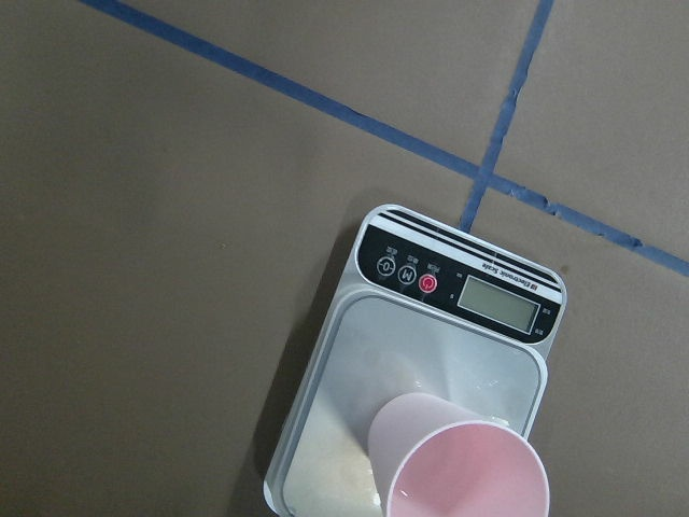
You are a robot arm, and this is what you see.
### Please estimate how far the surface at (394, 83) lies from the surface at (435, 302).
around 5.8 inches

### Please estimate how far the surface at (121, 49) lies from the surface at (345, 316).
around 8.3 inches

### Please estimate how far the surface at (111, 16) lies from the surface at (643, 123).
around 14.4 inches

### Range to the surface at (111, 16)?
around 11.9 inches

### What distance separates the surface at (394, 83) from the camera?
around 13.1 inches

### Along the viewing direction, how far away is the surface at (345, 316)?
around 11.7 inches

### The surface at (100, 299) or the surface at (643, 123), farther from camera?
the surface at (643, 123)

